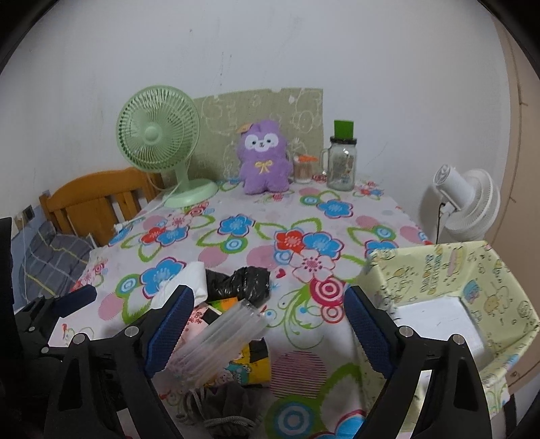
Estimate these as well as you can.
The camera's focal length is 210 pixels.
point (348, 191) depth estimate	20.5in.
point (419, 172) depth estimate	24.0in.
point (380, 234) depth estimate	13.9in.
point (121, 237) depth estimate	16.1in.
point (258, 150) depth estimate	20.1in.
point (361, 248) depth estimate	12.8in.
